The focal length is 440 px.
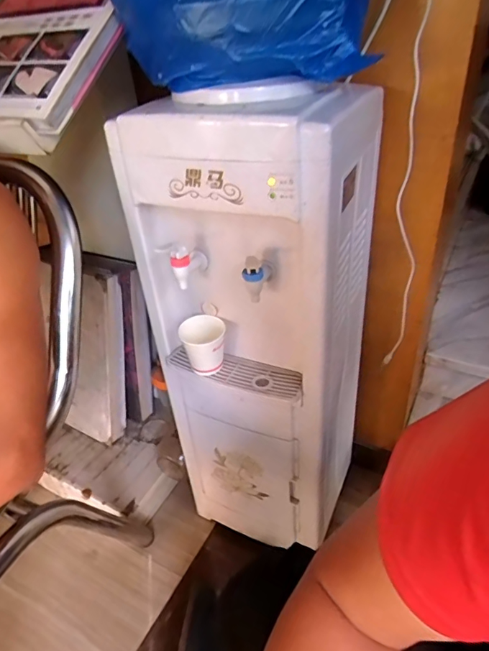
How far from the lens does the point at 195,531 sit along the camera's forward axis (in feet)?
3.26

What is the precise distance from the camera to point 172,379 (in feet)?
2.44

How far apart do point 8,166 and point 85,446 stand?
73.4cm

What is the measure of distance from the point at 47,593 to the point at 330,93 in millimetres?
1051

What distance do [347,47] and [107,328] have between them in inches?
28.99

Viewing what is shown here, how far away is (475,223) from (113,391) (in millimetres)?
1613

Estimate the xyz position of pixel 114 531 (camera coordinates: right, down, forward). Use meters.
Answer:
(-0.244, 0.388, 0.829)

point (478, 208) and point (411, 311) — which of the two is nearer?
point (411, 311)

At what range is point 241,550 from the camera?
95.4 centimetres

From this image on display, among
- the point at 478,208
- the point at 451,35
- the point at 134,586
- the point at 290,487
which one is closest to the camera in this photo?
the point at 451,35

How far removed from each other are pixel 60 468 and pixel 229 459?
494 mm

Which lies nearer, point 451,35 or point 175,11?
point 175,11

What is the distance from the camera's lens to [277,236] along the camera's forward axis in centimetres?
53.9

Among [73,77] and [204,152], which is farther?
[73,77]

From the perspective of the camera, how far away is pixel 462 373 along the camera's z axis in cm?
104.7

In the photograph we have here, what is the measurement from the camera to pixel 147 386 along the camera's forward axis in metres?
1.15

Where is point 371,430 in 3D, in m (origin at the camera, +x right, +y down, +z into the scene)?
(0.301, 0.248, 1.043)

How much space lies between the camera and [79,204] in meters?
0.97

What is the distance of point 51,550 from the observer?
987 mm

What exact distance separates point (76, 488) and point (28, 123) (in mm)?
790

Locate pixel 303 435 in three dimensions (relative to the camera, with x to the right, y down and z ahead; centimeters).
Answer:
(9.3, 17.4, 69.4)

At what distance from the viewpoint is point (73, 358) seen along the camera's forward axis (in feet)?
1.89

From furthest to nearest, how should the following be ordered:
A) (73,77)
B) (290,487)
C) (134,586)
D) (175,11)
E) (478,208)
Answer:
(478,208) → (134,586) → (290,487) → (73,77) → (175,11)
